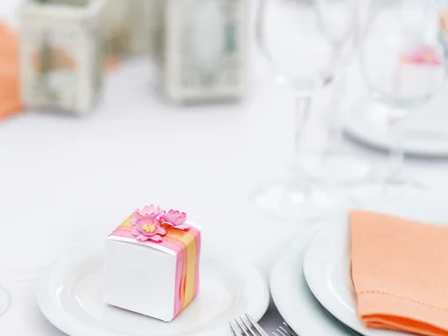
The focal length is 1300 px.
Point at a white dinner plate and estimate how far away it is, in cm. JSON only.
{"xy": [141, 331], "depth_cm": 88.8}
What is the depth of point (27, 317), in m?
0.924
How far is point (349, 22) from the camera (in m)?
1.098
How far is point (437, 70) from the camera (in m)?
1.104
